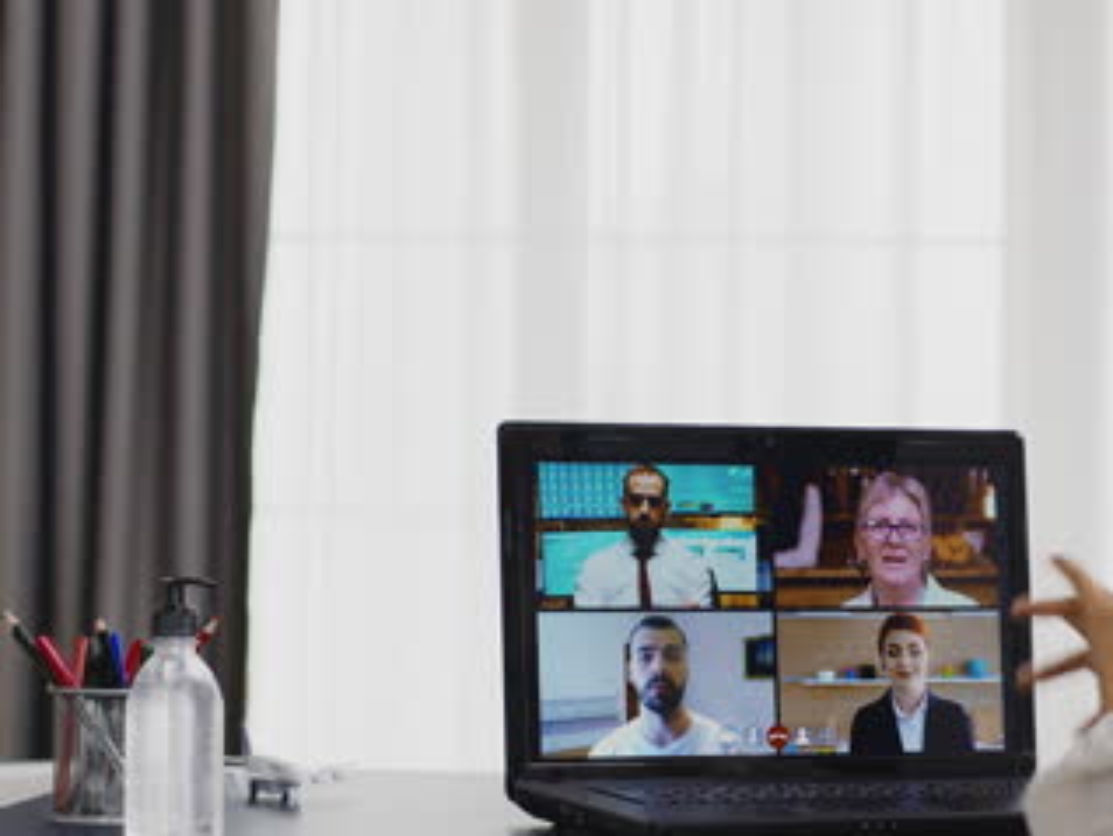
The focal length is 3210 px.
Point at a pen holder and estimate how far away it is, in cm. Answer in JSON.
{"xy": [89, 757], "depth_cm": 231.0}
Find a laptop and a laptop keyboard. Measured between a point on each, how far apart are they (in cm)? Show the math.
Laptop: at (764, 627), depth ≈ 240.0 cm
Laptop keyboard: at (831, 795), depth ≈ 230.3 cm
Gap across the image ≈ 12.5 cm
Depth gap = 240.0 - 230.3 = 9.7 cm
Distance = √(gap across the image² + depth gap²) = √(12.5² + 9.7²) = 15.8 cm
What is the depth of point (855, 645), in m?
2.413
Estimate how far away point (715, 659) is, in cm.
238.6
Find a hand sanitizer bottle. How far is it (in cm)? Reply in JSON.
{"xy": [173, 732], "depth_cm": 221.3}
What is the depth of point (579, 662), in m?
2.362
